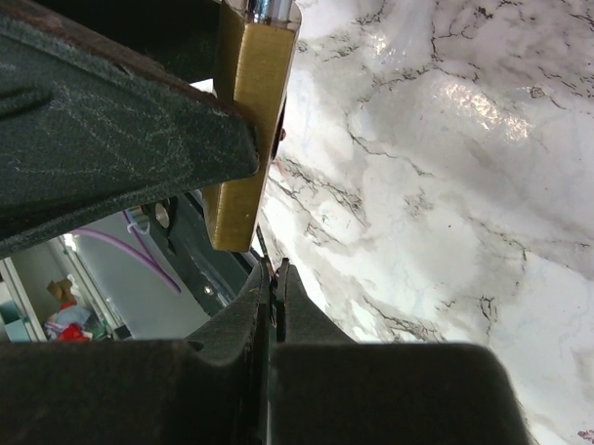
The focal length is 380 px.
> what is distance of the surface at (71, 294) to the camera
about 216.9 cm
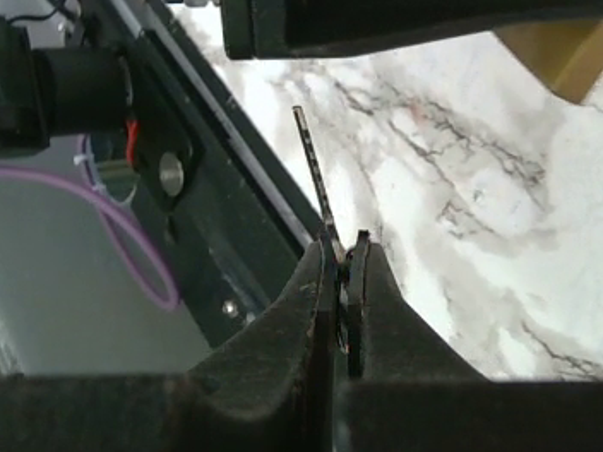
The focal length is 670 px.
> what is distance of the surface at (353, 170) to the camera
about 34.5 cm
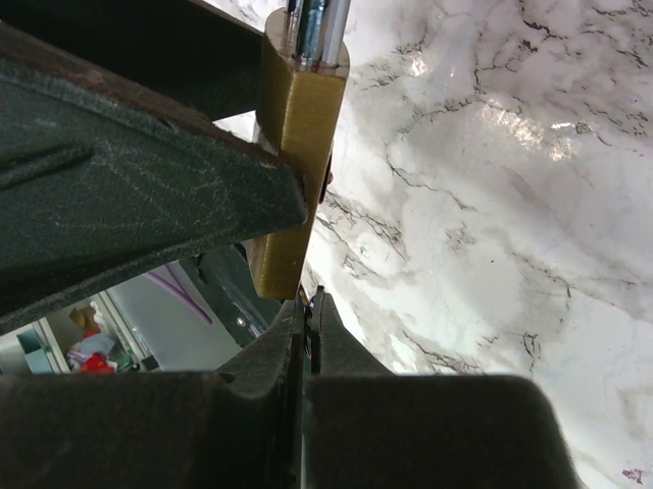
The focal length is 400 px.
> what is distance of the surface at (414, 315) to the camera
about 24.3 cm
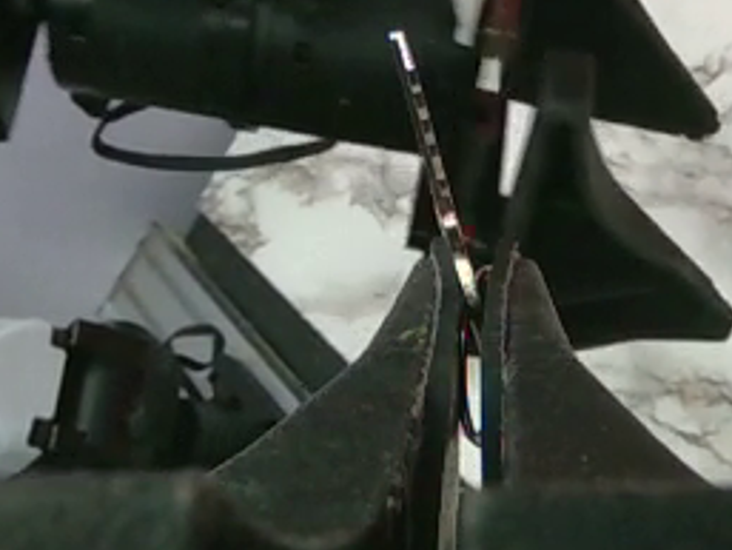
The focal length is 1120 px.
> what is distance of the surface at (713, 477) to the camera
about 43.0 cm
